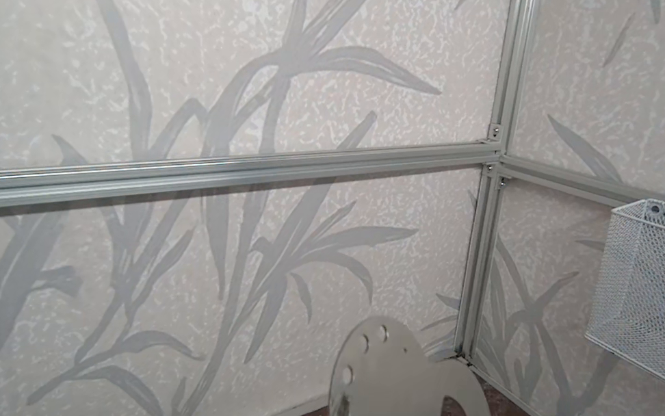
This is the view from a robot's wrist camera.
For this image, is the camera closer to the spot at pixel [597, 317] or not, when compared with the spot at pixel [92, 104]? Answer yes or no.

No.

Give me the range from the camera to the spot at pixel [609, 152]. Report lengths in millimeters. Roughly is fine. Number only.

707

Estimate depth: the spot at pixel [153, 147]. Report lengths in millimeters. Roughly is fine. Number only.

546

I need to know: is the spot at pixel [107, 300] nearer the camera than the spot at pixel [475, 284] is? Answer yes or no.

Yes.

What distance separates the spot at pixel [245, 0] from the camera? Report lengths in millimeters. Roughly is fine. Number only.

557

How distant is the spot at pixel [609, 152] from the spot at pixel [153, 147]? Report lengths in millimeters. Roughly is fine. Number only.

654

